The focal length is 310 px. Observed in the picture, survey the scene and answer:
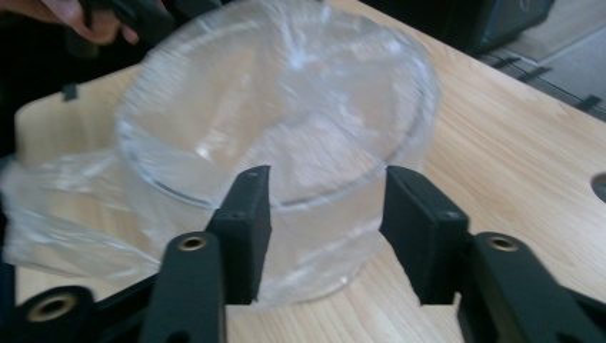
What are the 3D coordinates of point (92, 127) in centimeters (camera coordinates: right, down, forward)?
(-28.2, -5.8, 41.5)

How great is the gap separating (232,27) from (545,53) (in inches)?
73.36

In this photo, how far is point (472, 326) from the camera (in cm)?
6.5

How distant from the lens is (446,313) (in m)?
0.237

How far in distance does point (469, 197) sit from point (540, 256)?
73 mm

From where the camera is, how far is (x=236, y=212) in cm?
7.4

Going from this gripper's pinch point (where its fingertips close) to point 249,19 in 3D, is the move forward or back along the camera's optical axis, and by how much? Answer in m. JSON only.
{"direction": "forward", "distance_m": 0.102}

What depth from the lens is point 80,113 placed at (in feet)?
1.432

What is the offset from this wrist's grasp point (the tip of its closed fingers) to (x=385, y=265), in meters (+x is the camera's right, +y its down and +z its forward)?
(0.062, 0.074, 0.152)

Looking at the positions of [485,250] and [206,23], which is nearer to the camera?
[485,250]

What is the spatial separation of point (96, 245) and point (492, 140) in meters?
0.427

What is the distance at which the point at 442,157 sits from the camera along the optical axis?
334mm

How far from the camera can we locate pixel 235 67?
220mm

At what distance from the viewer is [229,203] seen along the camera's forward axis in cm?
7.8

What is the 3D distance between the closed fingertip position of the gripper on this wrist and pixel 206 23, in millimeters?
159

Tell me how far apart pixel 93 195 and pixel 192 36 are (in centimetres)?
23.8

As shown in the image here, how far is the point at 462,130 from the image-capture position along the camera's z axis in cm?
35.8

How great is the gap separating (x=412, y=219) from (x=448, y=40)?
1.514m

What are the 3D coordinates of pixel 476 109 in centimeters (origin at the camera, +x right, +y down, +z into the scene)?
(21.4, -7.6, 37.9)

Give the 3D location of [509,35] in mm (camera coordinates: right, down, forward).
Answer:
(1024, -674, 1523)

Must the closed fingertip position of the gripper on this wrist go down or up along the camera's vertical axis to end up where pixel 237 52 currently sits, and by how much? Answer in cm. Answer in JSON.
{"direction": "up", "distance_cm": 9.0}

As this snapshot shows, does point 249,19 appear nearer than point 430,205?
No

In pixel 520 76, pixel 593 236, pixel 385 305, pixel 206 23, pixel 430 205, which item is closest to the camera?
pixel 430 205

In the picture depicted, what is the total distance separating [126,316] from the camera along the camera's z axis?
62mm

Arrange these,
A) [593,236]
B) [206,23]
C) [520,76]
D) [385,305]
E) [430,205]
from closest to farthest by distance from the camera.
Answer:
[430,205] → [206,23] → [385,305] → [593,236] → [520,76]

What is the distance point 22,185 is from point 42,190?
0.096ft

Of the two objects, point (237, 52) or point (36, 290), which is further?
point (36, 290)
